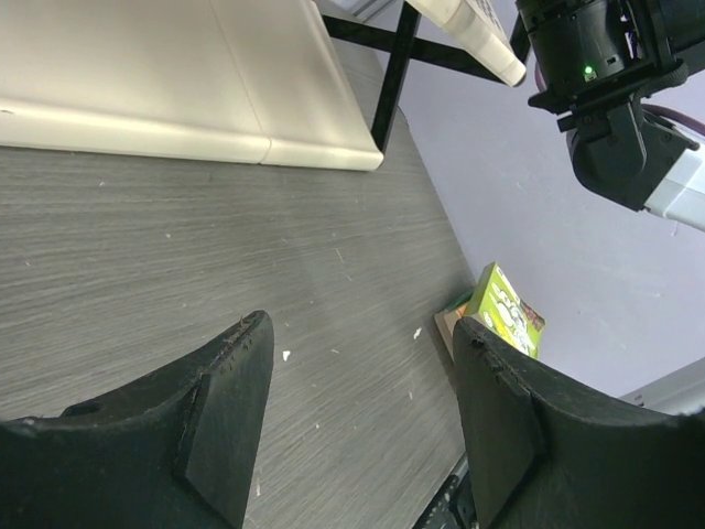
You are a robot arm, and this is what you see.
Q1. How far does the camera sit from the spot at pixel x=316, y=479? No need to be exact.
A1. 36 centimeters

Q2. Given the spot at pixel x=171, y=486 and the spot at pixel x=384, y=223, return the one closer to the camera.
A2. the spot at pixel x=171, y=486

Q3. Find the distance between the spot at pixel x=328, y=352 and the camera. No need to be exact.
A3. 44 centimeters

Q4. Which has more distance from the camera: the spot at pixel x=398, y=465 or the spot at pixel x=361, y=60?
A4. the spot at pixel x=361, y=60

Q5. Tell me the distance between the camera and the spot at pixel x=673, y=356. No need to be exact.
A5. 70 centimeters

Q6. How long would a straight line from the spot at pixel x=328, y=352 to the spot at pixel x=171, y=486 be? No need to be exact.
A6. 37 centimeters

